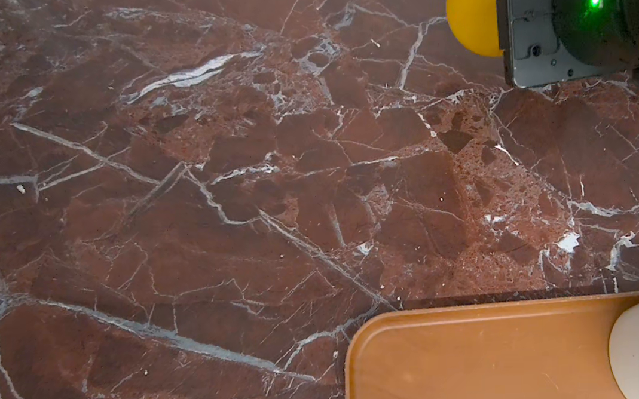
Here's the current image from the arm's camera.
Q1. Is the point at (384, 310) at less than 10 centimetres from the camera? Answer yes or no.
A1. No

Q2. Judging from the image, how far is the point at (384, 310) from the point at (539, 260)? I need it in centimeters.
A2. ~13.4 centimetres

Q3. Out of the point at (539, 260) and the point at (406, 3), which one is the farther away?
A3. The point at (406, 3)

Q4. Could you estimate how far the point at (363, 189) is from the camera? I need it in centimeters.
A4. ~34.8 centimetres

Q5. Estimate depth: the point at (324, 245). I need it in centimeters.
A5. ~33.3 centimetres

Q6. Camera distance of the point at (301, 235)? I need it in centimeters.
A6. ~33.9 centimetres

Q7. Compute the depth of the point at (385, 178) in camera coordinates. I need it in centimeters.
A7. ~34.9 centimetres

